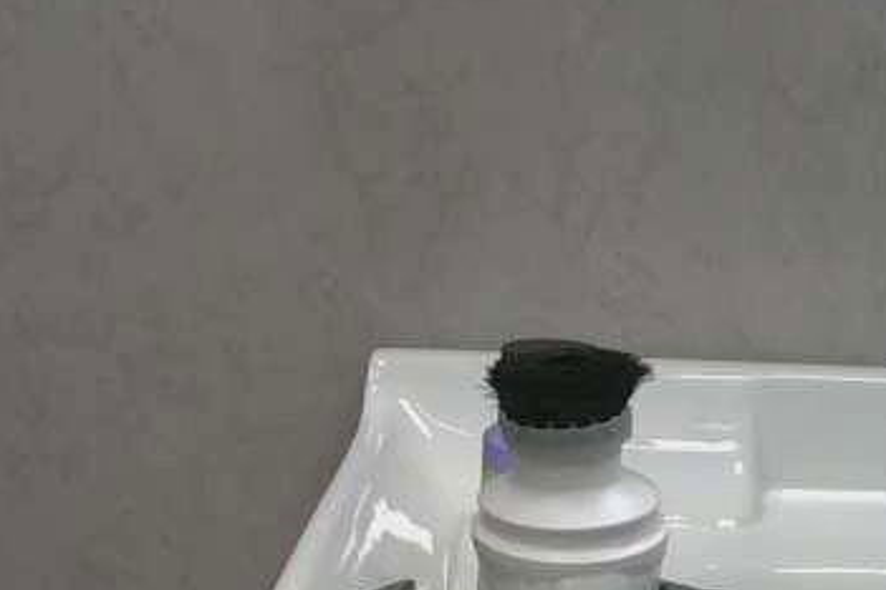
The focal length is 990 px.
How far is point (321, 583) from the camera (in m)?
0.351
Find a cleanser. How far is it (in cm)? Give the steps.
Position in the image: (564, 563)
Opposite edges: (475, 519), (662, 519)
Size in pixels = 662 - 475 = 187 px
Actual size ≈ 3.8 cm
Depth = focal length × actual size / size in pixels = 990 × 3.8 / 187 = 20.1 cm
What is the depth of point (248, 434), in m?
0.591
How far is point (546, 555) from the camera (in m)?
0.194
